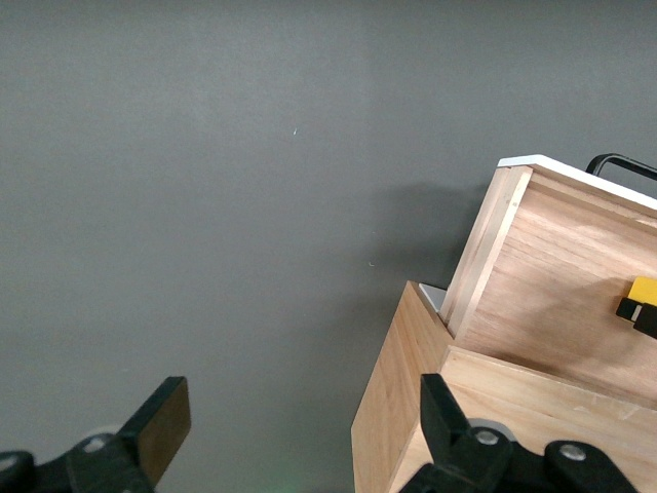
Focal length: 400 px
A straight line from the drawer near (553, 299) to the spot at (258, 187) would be 383 millimeters long.
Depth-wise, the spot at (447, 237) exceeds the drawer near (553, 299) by 109 millimeters.
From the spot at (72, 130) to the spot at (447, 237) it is 518 millimeters.
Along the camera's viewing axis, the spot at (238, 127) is 514 millimeters out.
